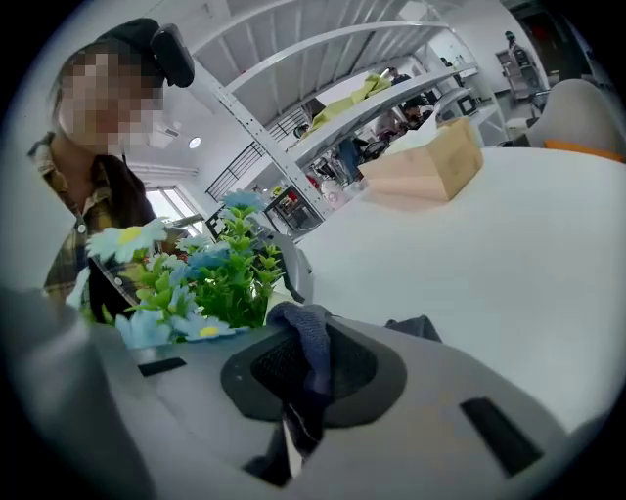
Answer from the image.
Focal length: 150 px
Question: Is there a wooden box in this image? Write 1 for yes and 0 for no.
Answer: 1

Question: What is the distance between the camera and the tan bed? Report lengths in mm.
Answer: No tan bed in this image

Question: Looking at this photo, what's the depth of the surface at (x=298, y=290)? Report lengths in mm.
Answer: 156 mm

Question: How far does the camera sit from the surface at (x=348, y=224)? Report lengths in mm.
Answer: 333 mm

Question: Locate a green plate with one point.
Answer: Not in view

